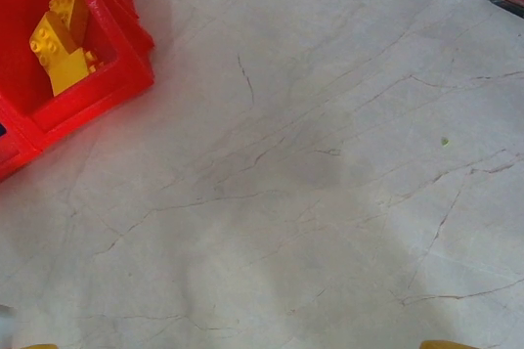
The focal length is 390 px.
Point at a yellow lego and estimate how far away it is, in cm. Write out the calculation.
Location: (53, 44)
Endpoints: (34, 52), (65, 27)
Size in pixels = √((65 − 34)² + (52 − 27)²) = 40 px
Actual size ≈ 3.6 cm
Depth = focal length × actual size / size in pixels = 390 × 3.6 / 40 = 35.1 cm
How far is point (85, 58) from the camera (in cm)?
31.6
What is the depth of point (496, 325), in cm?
19.8
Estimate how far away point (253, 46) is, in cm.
29.0
